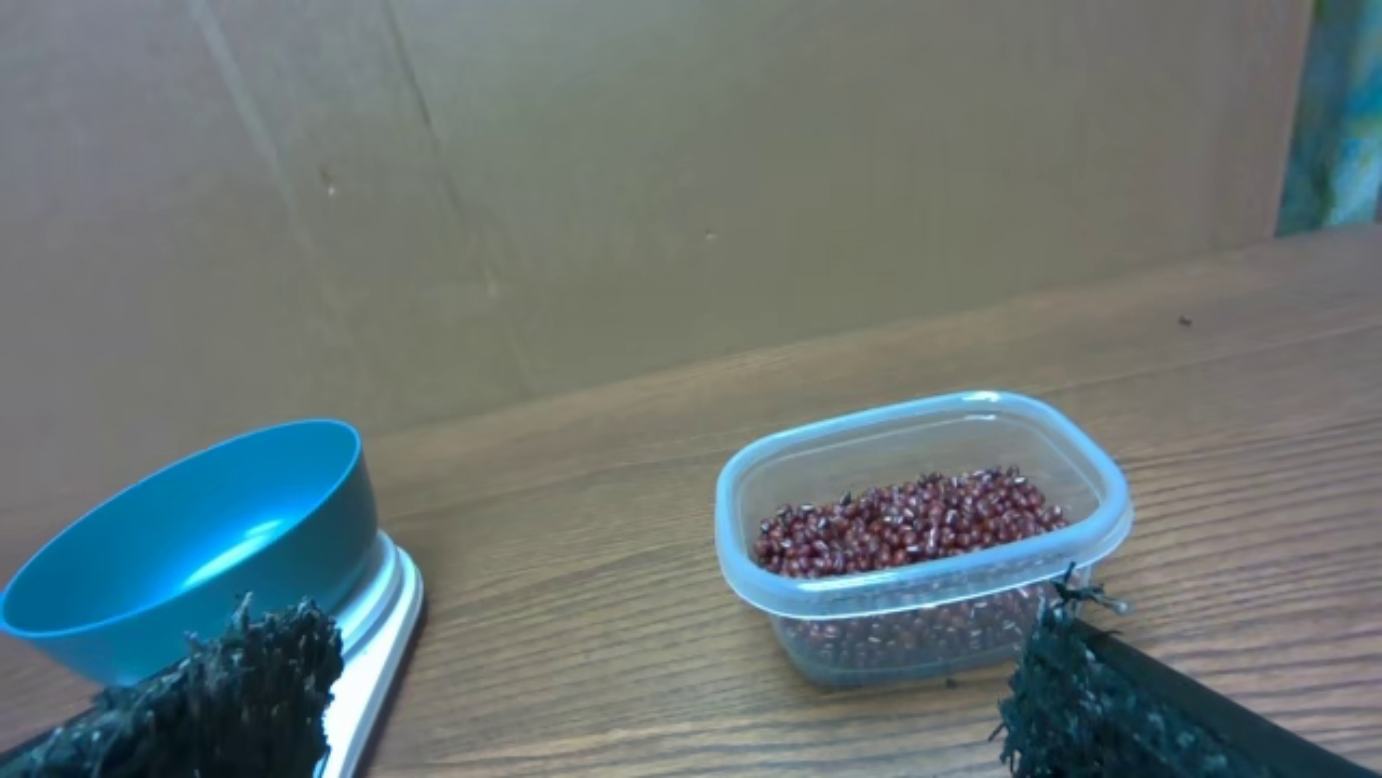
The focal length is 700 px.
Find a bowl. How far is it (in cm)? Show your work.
Pixel: (933, 616)
Endpoints: (729, 582), (1126, 491)
Size in pixels = √((1126 − 729)² + (582 − 491)²) = 407 px
Real size ≈ 15.1 cm
Distance from the camera = focal length × real size / size in pixels = 700 × 15.1 / 407 = 26.0 cm
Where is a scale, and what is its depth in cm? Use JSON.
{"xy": [381, 606], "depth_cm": 36.7}
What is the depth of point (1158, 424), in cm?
40.4
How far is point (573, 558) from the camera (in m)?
0.42
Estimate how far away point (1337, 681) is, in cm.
25.1
